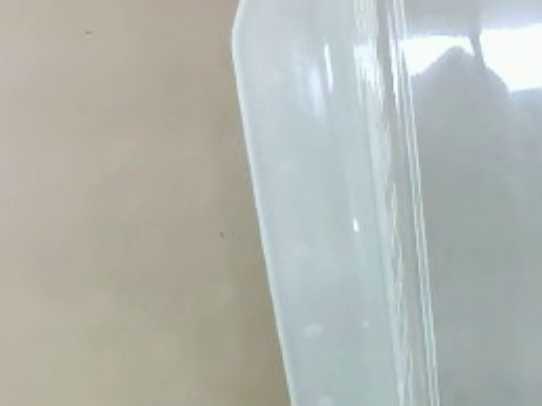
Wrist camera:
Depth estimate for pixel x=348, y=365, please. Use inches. The depth is 3.4 in.
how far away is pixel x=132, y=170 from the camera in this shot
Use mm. 167 mm or so.
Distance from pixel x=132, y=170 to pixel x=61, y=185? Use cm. Around 1.8 cm, point to point.
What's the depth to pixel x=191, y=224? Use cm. Roughly 16.8 cm.
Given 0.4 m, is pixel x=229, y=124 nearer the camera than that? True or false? true
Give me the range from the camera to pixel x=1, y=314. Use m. 0.180 m, roughly.
